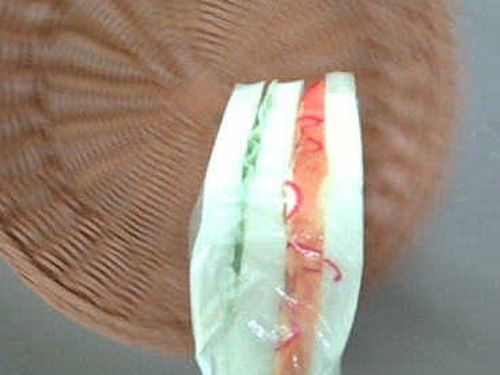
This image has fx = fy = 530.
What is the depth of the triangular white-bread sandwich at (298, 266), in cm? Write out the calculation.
Real size ≈ 5.0 cm
Edges: (190, 266), (362, 266)
Size in pixels = 362 - 190 = 172 px
Distance = focal length · real size / size in pixels = 530 · 5.0 / 172 = 15.4 cm
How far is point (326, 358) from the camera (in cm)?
14.1
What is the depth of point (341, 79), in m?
0.195
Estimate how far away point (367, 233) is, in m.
0.293
